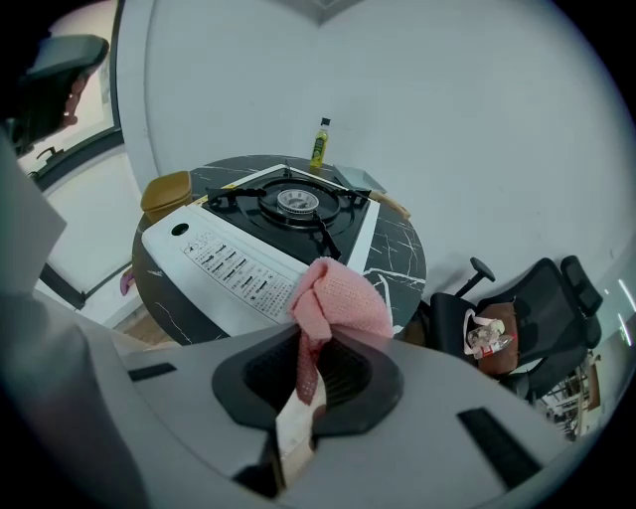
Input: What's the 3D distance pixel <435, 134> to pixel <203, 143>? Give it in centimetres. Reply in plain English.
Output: A string stretched from pixel <435, 134> to pixel <203, 143> would measure 114.4 centimetres.
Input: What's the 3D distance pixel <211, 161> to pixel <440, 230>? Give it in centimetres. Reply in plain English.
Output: A string stretched from pixel <211, 161> to pixel <440, 230> would measure 133.6 centimetres.
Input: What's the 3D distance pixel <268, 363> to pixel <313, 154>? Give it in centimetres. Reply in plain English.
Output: A string stretched from pixel <268, 363> to pixel <313, 154> would measure 70.0 centimetres.
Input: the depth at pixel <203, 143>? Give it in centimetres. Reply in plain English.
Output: Pixel <203, 143> has a depth from the camera of 54.5 centimetres.
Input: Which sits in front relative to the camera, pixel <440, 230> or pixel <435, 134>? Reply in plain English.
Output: Measured from the camera, the closer of pixel <440, 230> and pixel <435, 134> is pixel <435, 134>.
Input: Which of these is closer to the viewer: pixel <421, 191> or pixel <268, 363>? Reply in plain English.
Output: The nearer to the camera, of pixel <421, 191> and pixel <268, 363>, is pixel <268, 363>.
